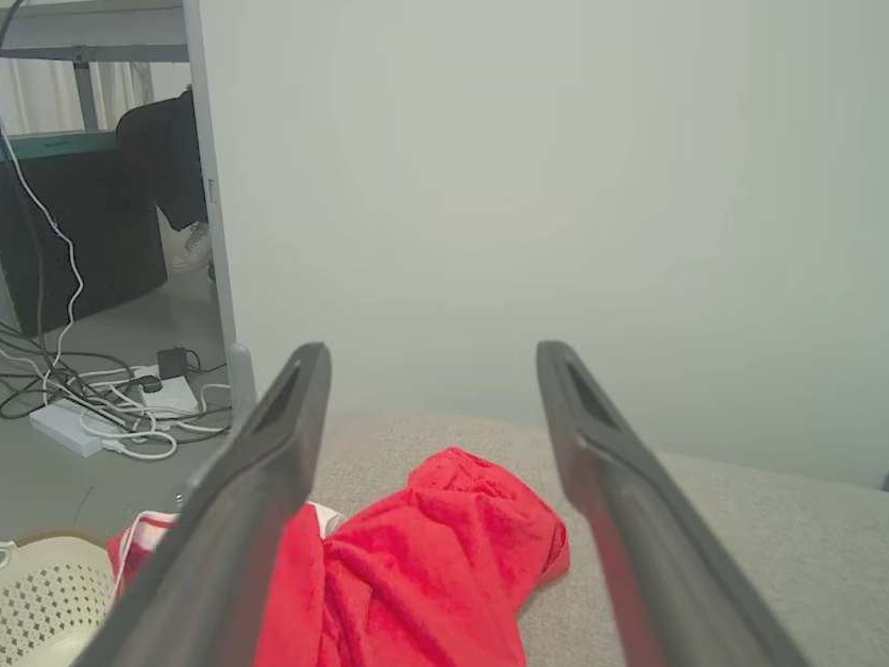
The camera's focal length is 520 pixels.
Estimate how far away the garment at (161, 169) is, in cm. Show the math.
Physical span: about 34.3 cm
Edge pixels: (153, 103), (167, 218)
Apparent span = sqrt((167 - 153)^2 + (218 - 103)^2) = 116 px
Depth = focal length * physical span / apparent span = 520 * 34.3 / 116 = 153.8 cm
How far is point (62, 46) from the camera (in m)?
0.804
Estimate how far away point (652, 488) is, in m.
0.072
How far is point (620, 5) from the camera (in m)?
0.550
